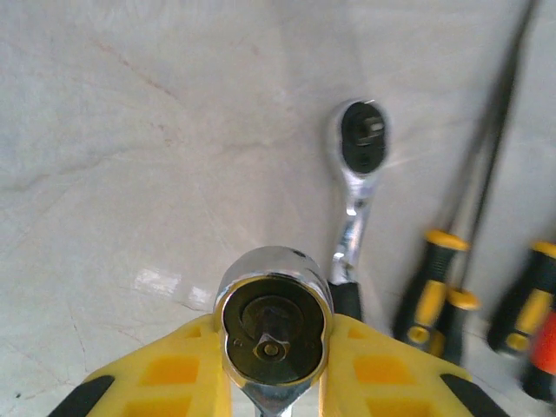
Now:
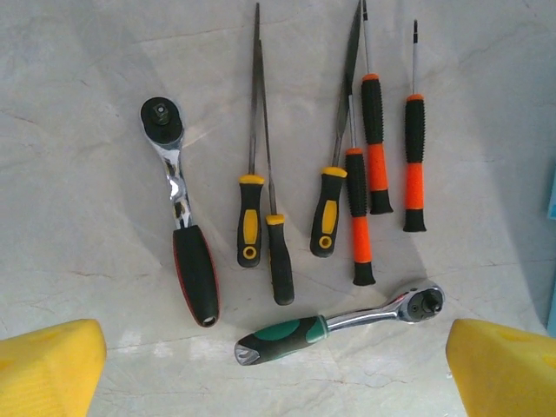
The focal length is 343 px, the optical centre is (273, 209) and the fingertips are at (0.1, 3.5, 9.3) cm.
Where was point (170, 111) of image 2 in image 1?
[381, 128]
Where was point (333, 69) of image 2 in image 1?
out of view
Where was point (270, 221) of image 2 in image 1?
[457, 301]
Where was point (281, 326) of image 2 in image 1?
out of view
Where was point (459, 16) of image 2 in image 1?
out of view
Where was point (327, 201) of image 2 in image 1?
[536, 291]
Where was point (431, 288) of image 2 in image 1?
out of view
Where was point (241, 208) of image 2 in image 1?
[418, 272]
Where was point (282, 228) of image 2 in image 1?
[467, 314]
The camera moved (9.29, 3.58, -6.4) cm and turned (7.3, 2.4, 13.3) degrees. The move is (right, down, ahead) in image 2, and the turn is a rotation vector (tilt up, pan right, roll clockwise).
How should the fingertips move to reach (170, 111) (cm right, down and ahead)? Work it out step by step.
In image 1: (381, 128)
Lens distortion: small
With the camera's turn undone = (381, 128) rotated by (-7.3, -2.4, -13.3) degrees = (347, 153)
Disparity in x = 347 - 170 = 177 px
Pixels from centre = 347 - 273 = 74 px
Depth = (focal length × move right - pixels from centre × move ahead) / disparity = (343 × 9.29 - 74 × (-6.4)) / 177 = (3186.47 - (-473.6)) / 177 = 3660.07 / 177 = 20.7 cm
Right of the camera = (x - centre x) × depth / focal length = (170 - 273) × 20.7 / 343 = -6.2 cm
Down from the camera = (y - centre y) × depth / focal length = (111 - 209) × 20.7 / 343 = -5.9 cm
Offset = (right, down, depth) - fingertips = (-6.2, -5.9, 20.7) - (0.1, 3.5, 9.3) = (-6.3, -9.4, 11.4) cm
If I closed now, would that point be between the fingertips? no
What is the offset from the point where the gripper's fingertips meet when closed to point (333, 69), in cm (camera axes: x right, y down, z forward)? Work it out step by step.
In image 1: out of view, so can't triangulate
Depth by eye ≈ 23.2 cm
Right of the camera = (x - centre x) × depth / focal length = (333 - 273) × 23.2 / 343 = 4.1 cm
Down from the camera = (y - centre y) × depth / focal length = (69 - 209) × 23.2 / 343 = -9.5 cm
Offset = (right, down, depth) - fingertips = (4.1, -9.5, 23.2) - (0.1, 3.5, 9.3) = (4.0, -13.0, 13.9) cm
If I closed now, would that point be between the fingertips? no
